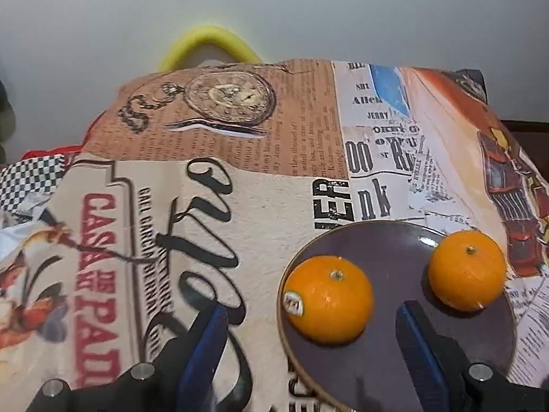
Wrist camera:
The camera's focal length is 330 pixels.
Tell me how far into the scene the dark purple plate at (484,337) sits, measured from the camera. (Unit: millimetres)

229 mm

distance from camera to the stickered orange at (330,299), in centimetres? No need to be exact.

20 cm

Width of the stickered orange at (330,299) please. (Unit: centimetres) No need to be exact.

6 cm

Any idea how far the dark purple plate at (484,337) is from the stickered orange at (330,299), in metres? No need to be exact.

0.14 m

